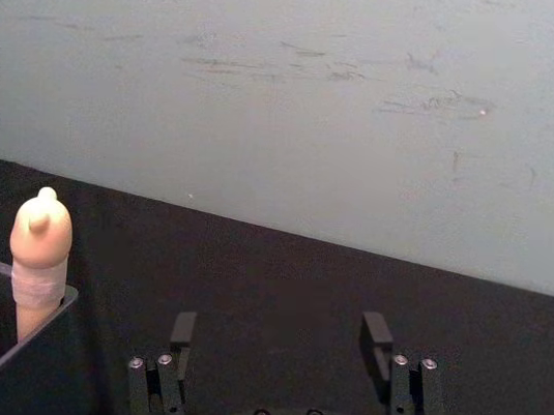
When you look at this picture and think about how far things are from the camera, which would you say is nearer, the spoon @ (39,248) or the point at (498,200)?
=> The spoon @ (39,248).
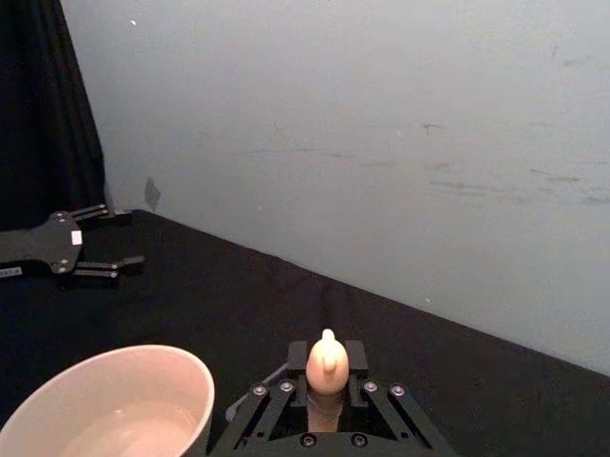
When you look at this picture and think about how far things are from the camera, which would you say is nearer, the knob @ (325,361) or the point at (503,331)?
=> The knob @ (325,361).
